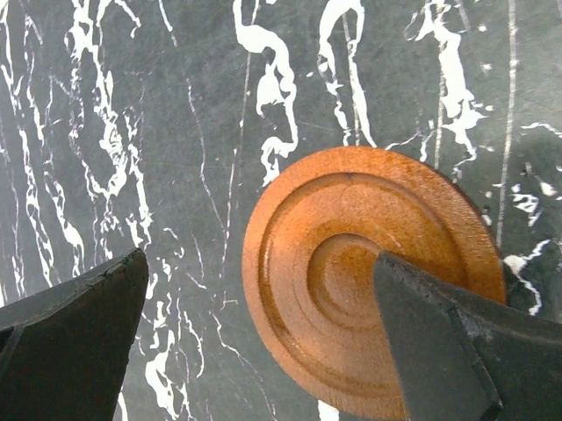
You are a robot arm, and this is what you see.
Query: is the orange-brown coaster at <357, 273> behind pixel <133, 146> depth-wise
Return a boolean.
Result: false
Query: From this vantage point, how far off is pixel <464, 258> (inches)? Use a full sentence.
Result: In camera coordinates, pixel <464, 258> has a depth of 5.1 inches.
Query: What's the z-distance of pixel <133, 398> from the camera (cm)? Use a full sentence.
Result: From the lens, pixel <133, 398> is about 26.6 centimetres away.
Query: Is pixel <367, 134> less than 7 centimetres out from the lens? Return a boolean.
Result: false
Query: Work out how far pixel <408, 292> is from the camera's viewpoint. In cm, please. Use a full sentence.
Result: Relative to the camera, pixel <408, 292> sits at a depth of 11.6 centimetres.
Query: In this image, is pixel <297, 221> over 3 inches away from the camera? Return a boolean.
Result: true
